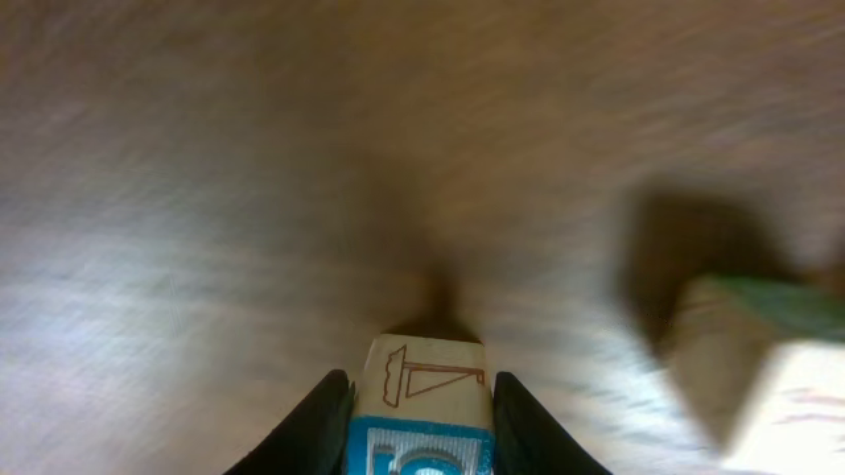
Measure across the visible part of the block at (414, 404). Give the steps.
Real size ~ 2.6 cm
Edges: (355, 404), (491, 404)
Size in pixels = 491 - 355 = 136 px
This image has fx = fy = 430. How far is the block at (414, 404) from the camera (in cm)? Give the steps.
Distance = focal length * real size / size in pixels = 430 * 2.6 / 136 = 8.2 cm
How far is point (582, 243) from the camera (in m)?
0.103
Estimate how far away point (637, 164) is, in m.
0.096
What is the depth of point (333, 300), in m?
0.111
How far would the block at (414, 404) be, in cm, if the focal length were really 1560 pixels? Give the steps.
Distance = focal length * real size / size in pixels = 1560 * 2.6 / 136 = 29.8 cm
